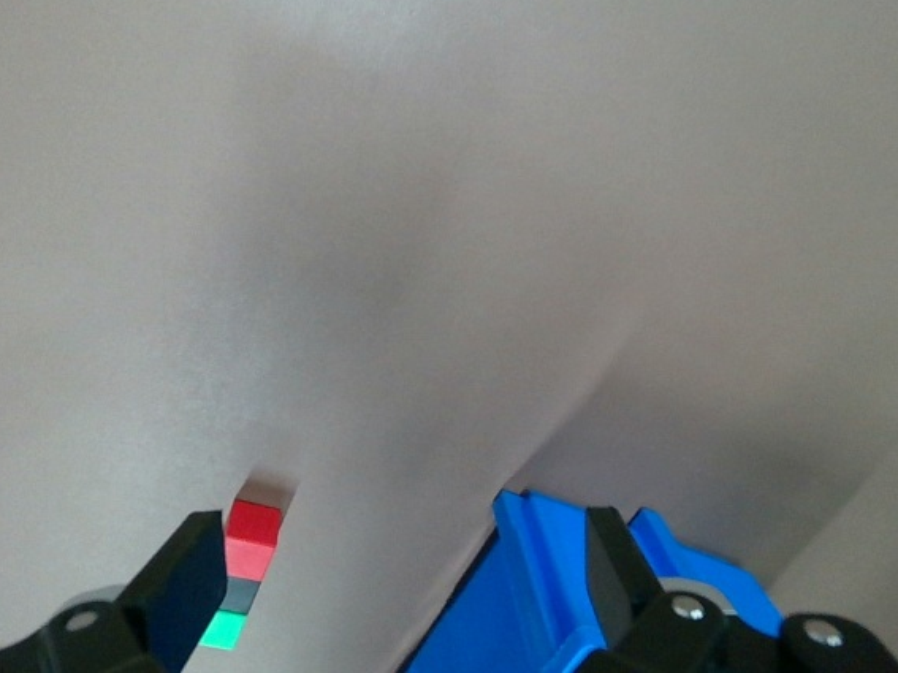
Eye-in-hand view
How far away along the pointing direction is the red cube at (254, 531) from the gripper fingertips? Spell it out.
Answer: Twenty-four centimetres
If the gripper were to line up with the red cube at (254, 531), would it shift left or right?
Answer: Left
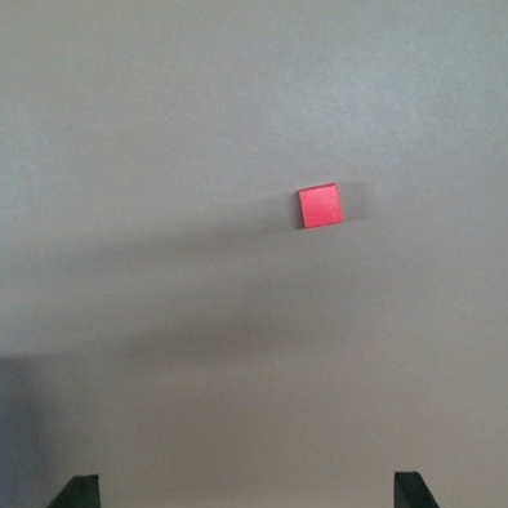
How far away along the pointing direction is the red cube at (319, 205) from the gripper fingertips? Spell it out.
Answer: Thirty-one centimetres
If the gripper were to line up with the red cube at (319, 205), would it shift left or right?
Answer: Right
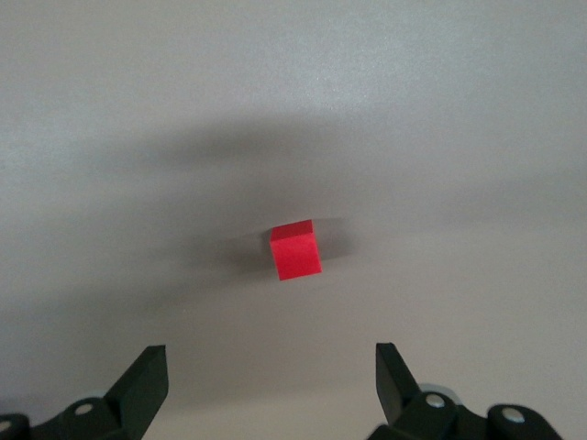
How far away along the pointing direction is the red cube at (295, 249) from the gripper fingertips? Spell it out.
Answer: Twelve centimetres
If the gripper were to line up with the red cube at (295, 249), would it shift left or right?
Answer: Right
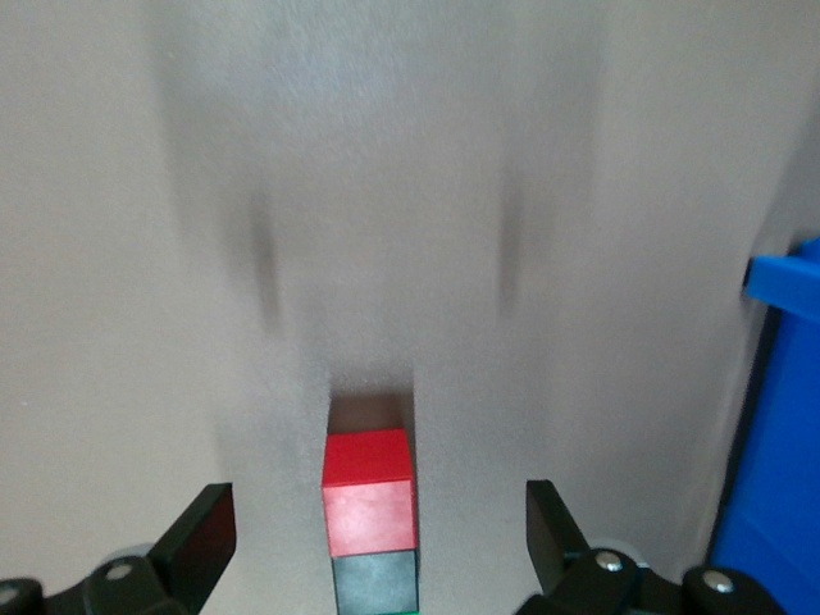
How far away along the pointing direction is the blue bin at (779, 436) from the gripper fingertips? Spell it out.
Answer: Four centimetres
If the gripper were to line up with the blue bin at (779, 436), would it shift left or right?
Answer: Right
